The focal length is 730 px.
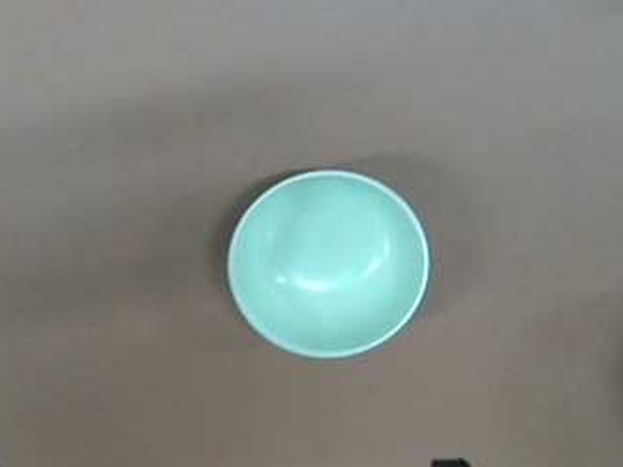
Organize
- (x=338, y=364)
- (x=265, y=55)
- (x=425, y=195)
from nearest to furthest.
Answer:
(x=265, y=55) < (x=425, y=195) < (x=338, y=364)

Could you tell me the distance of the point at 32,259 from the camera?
21.58 inches

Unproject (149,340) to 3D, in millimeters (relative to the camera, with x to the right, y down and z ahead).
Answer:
(-129, 84, 572)

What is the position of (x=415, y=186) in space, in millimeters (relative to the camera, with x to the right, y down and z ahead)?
(75, -34, 532)

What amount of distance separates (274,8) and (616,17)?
229mm

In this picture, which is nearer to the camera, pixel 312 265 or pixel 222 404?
pixel 312 265

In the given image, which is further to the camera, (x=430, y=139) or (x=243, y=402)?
(x=243, y=402)

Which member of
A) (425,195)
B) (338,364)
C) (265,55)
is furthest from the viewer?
(338,364)

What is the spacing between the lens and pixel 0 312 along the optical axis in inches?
22.17

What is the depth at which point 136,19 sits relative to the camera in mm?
489

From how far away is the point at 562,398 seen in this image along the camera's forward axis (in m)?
0.589

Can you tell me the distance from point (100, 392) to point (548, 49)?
1.408 feet

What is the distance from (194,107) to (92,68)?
76mm

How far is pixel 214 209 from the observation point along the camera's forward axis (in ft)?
1.760

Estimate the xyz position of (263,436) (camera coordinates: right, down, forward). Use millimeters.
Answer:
(-40, 166, 600)

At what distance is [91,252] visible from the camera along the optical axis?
1.793 feet

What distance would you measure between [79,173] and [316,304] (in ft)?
0.659

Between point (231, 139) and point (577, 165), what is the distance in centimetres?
24.7

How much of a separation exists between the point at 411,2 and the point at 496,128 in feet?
0.349

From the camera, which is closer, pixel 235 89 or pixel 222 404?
pixel 235 89

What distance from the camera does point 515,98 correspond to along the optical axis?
510 millimetres

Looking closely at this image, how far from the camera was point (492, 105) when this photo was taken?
512 mm

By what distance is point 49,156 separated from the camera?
0.521 metres
